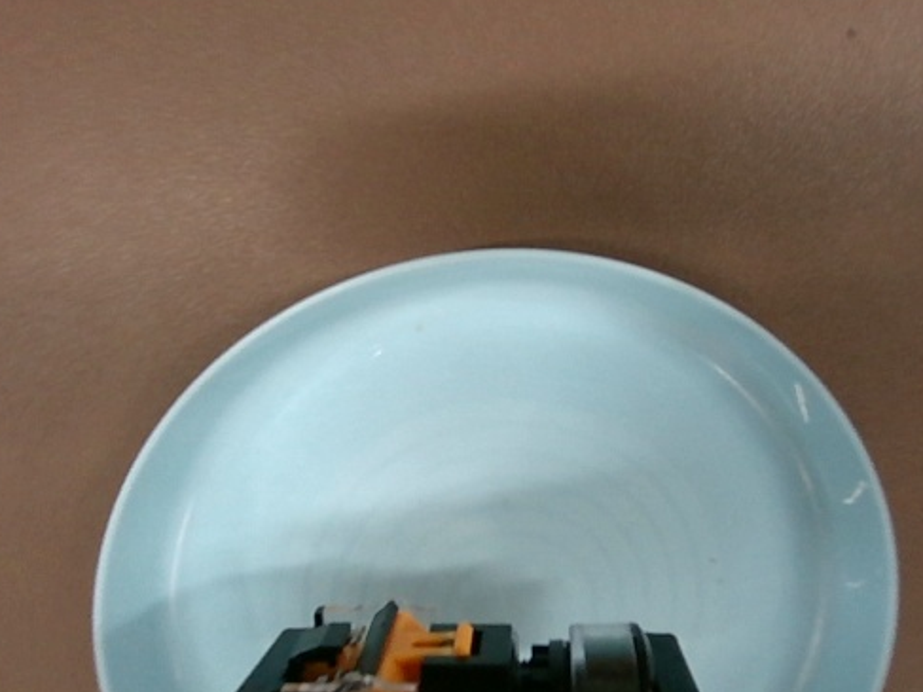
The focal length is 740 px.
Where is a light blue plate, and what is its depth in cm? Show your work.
Location: (541, 442)
Edge pixels: (122, 491), (887, 516)
Size in pixels = √((887 − 122)² + (516 − 491)²) = 765 px
True size ≈ 16.9 cm
Depth = focal length × true size / size in pixels = 740 × 16.9 / 765 = 16.3 cm
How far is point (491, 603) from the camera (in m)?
0.18
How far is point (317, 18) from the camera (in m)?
0.15
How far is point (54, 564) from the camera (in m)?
0.17
